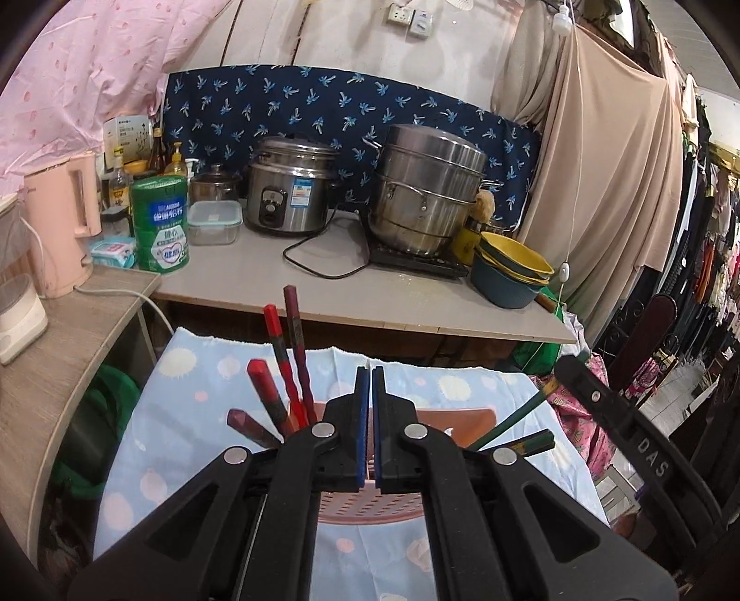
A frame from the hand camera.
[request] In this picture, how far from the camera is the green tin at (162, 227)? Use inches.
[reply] Approximately 16.5 in.
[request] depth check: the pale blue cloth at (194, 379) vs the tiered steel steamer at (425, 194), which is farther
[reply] The tiered steel steamer.
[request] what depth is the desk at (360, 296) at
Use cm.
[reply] Approximately 58.2 cm.
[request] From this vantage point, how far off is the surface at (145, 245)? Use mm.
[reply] Approximately 420 mm.
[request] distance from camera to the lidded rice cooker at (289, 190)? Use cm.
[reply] Approximately 65.0 cm.
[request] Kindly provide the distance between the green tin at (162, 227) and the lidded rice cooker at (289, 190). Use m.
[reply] Approximately 0.330 m.
